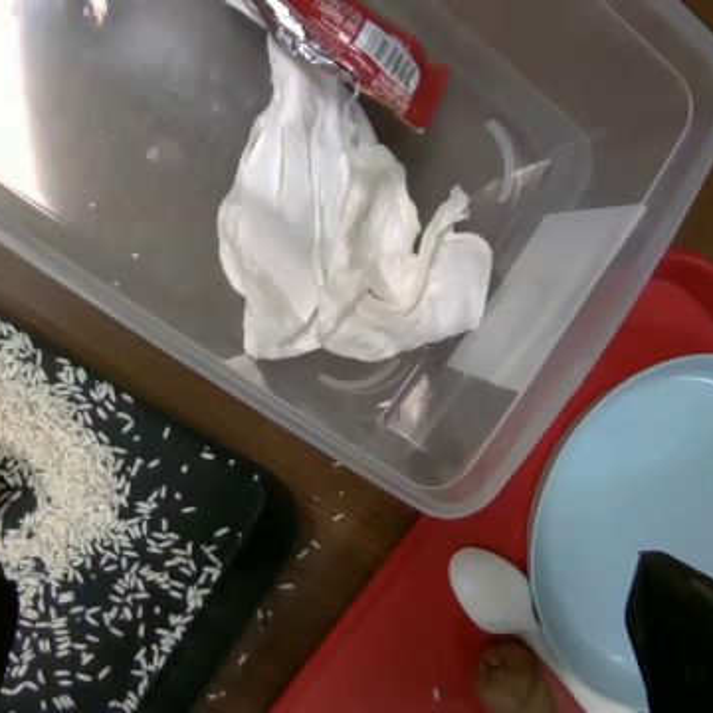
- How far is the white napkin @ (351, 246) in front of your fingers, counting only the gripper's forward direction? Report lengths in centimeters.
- approx. 19.5 centimeters
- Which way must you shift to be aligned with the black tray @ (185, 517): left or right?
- left
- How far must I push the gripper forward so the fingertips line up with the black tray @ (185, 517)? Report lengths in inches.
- approx. 6.2 inches
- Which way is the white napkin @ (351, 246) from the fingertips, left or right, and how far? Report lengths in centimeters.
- right by 1.3 centimeters
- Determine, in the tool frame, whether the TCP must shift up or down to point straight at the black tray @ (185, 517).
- down
